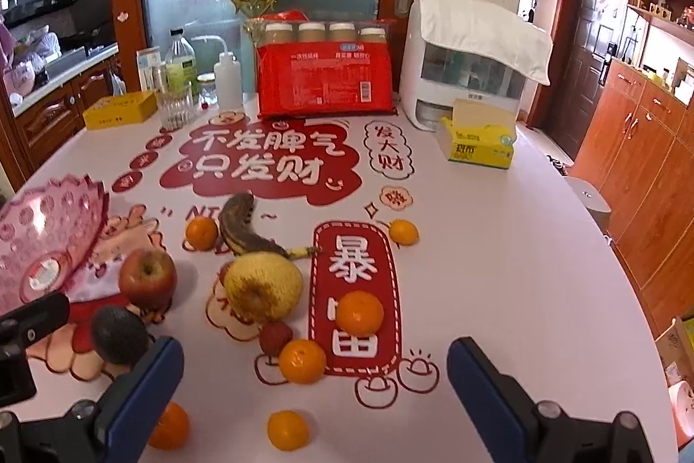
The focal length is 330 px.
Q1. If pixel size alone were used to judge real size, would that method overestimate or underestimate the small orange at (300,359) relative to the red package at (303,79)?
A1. overestimate

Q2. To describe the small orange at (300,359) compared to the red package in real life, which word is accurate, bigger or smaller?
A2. smaller

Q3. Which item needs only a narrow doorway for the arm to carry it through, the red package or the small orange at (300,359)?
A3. the small orange

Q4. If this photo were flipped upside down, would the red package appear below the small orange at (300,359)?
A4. yes

